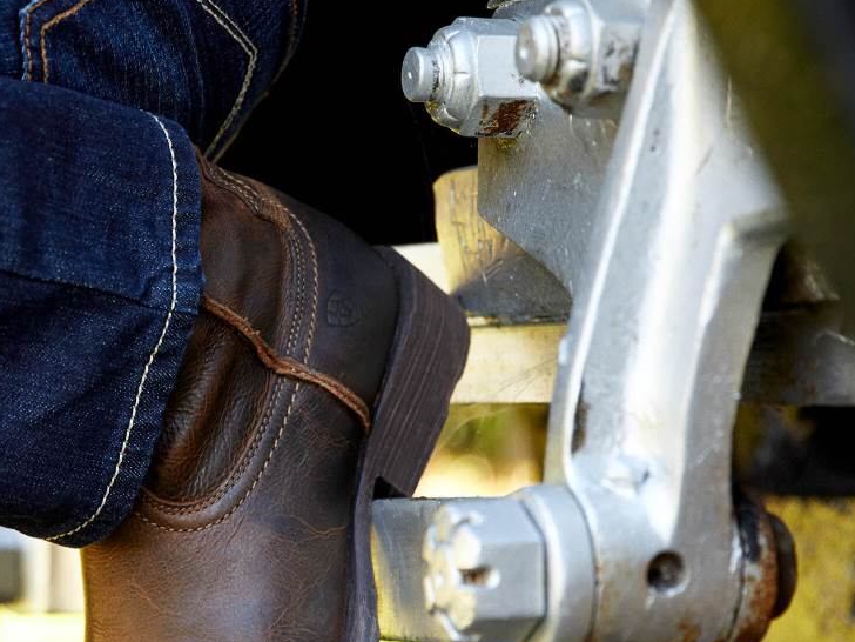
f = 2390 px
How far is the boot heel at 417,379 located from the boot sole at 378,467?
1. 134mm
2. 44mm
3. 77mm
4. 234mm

2

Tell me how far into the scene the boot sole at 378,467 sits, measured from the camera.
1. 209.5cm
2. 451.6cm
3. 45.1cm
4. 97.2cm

4

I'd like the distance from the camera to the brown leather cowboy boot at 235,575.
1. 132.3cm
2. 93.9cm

2

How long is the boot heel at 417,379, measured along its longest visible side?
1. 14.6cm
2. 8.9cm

2

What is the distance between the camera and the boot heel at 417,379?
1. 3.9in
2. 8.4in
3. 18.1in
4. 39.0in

4

